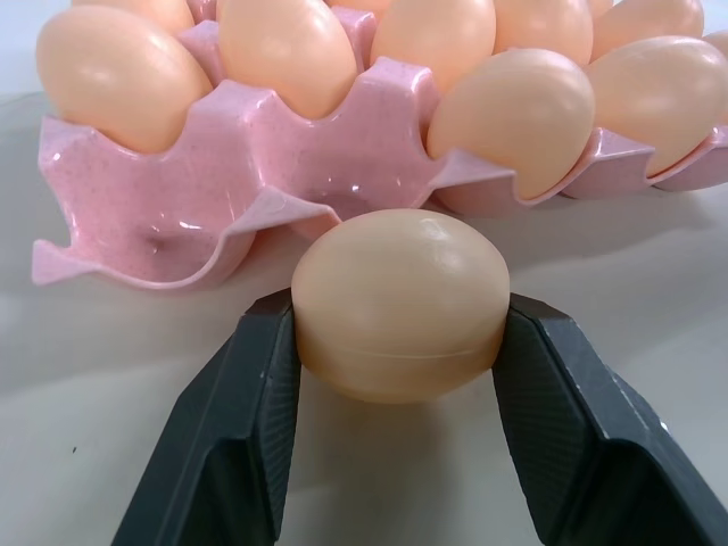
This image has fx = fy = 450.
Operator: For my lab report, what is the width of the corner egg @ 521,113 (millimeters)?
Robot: 36
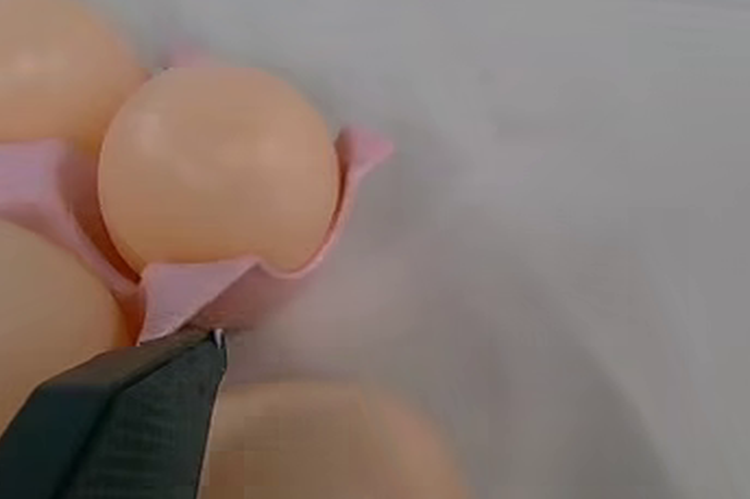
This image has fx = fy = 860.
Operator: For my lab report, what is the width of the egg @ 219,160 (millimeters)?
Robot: 40
